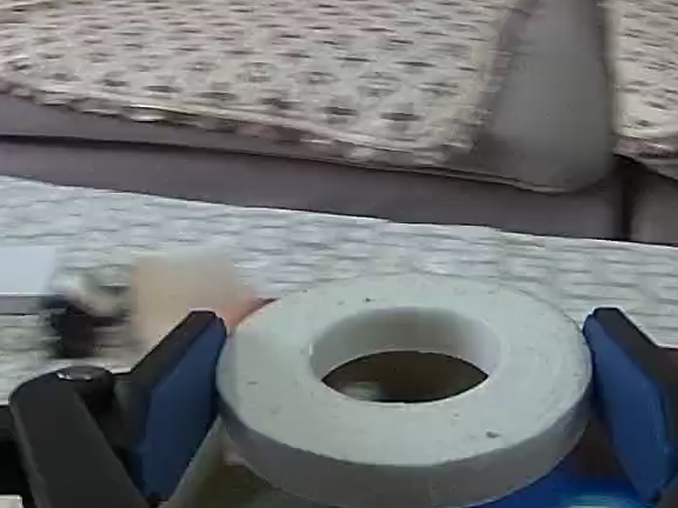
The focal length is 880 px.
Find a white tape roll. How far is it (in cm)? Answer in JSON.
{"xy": [312, 440], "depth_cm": 10.5}
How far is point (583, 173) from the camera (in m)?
0.94
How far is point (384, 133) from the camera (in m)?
0.93
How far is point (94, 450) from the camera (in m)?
0.08
